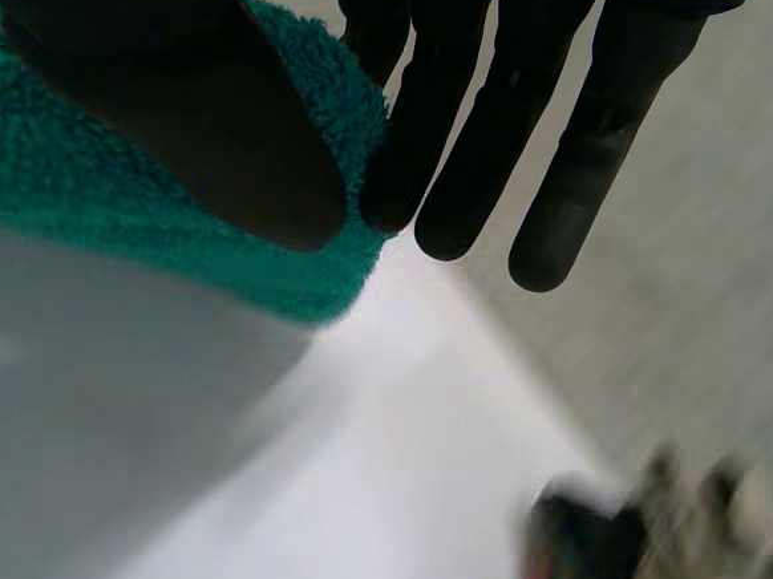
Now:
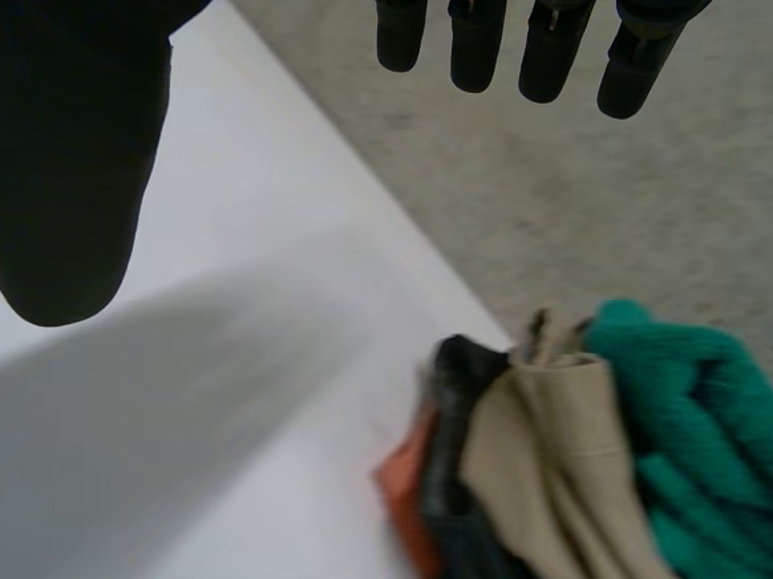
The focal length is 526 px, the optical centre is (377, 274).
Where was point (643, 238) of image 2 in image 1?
[757, 344]
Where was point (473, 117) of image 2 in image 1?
hidden
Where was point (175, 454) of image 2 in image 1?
out of view
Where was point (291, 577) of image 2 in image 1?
out of view
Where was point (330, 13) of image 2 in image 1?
hidden
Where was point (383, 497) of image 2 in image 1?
out of view
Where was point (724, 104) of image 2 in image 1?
out of view
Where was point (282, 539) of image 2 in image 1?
out of view
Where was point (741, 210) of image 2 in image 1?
out of view
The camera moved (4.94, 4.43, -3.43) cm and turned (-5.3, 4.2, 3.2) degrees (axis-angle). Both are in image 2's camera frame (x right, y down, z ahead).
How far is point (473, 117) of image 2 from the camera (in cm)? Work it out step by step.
In image 1: hidden, so can't triangulate
Estimated depth ~ 63.5 cm
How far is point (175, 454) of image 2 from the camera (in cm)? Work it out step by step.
In image 1: out of view, so can't triangulate
Estimated depth ~ 20.9 cm
